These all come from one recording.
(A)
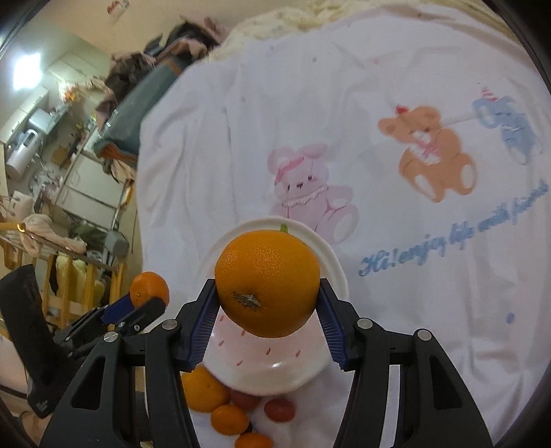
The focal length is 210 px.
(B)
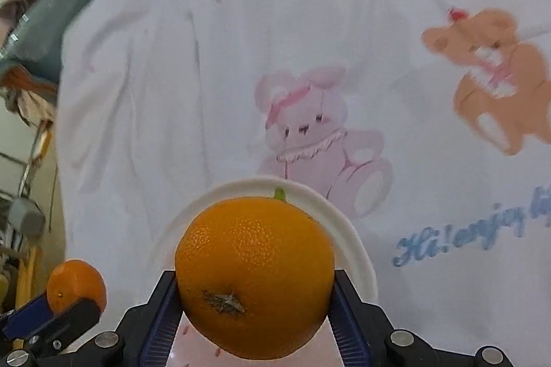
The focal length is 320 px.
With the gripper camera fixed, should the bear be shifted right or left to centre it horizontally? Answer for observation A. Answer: left
